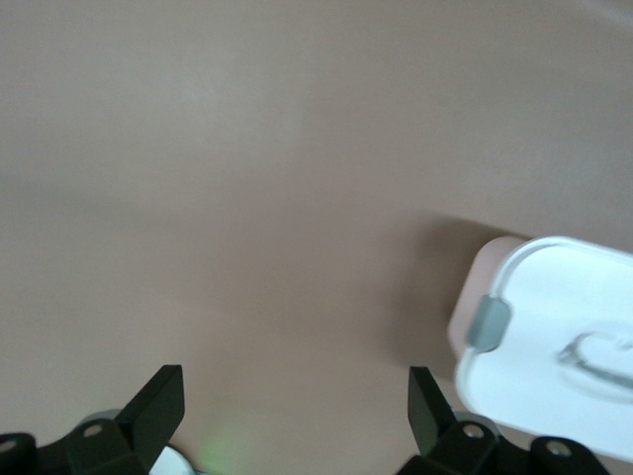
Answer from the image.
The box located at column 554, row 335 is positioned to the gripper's right.
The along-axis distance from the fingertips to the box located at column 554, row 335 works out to 273 millimeters.
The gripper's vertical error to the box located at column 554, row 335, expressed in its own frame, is 72 millimeters down.
